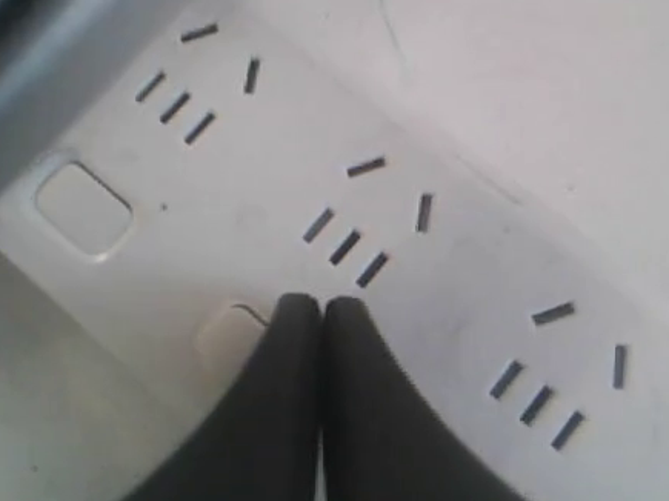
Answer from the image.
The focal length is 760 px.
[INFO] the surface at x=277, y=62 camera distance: 0.16m
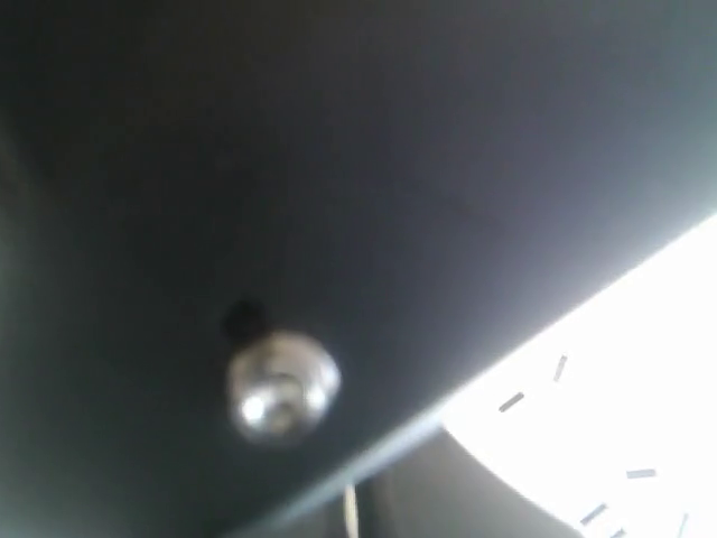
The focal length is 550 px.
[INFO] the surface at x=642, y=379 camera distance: 0.15m
